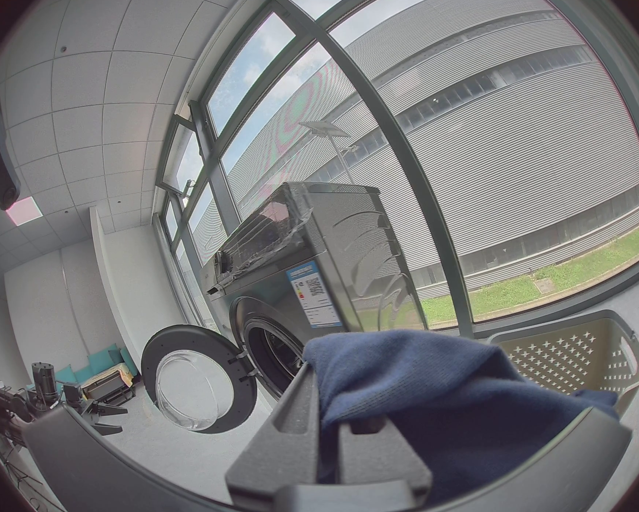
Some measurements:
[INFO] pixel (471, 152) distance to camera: 63 centimetres
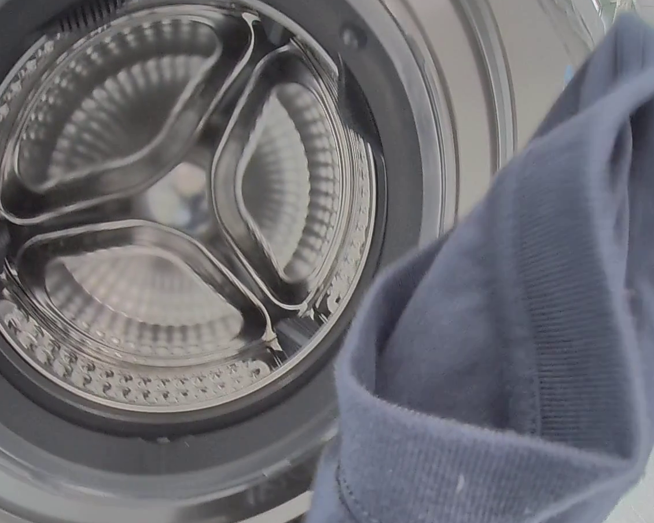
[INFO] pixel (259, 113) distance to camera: 40 centimetres
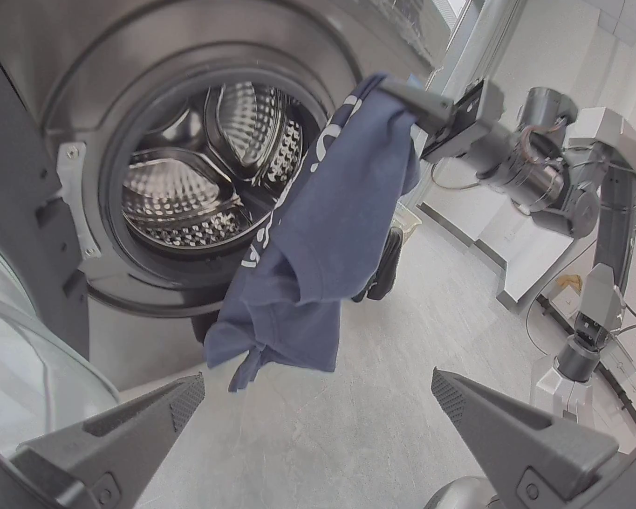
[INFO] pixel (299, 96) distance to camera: 25 centimetres
